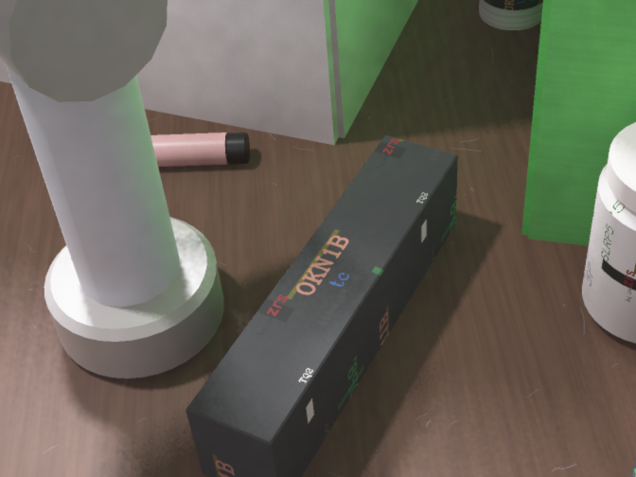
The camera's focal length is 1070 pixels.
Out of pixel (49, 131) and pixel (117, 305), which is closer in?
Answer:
pixel (49, 131)
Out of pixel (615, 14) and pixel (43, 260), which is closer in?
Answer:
pixel (615, 14)
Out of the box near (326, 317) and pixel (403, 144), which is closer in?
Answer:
box near (326, 317)
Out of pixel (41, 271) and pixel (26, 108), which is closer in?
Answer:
pixel (26, 108)
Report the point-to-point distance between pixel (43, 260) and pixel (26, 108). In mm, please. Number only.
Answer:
162
